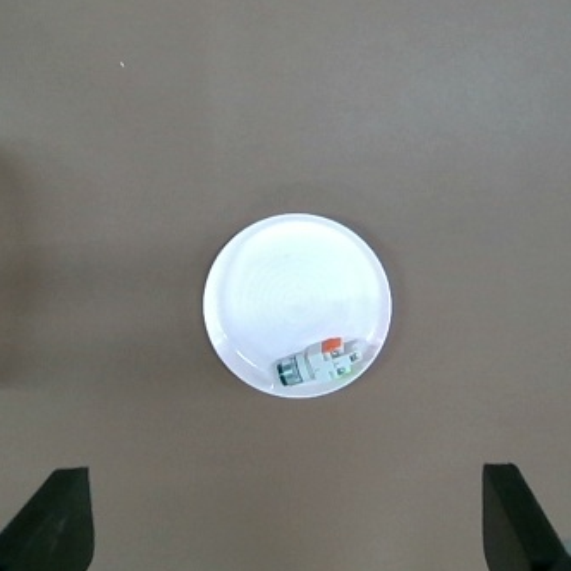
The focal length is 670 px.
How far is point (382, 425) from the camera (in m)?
0.686
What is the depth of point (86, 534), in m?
0.152
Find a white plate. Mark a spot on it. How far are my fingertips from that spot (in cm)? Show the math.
Where the fingertips would meet: at (287, 479), depth ≈ 16.4 cm
White plate: at (298, 281), depth ≈ 66.5 cm
Ahead = object depth - fingertip depth = 66.5 - 16.4 = 50.1 cm
Right of the fingertips ≈ -2.2 cm
Down from the fingertips ≈ -1.5 cm
Total distance = sqrt(ahead^2 + right^2 + down^2) = sqrt(50.1^2 + (-2.2)^2 + (-1.5)^2) = 50.2 cm
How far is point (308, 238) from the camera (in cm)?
65.8
